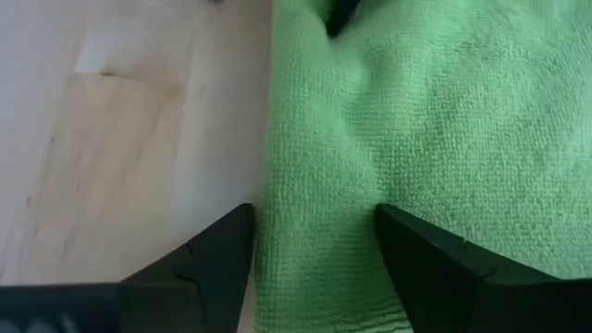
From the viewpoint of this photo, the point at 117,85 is 10 centimetres away.
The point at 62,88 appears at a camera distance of 10 centimetres.
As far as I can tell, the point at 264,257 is 9 centimetres from the camera.
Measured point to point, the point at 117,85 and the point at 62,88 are 2 centimetres apart.
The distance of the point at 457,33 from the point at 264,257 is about 11 centimetres.
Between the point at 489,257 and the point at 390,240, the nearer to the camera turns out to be the point at 489,257.
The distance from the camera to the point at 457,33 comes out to 12 centimetres.
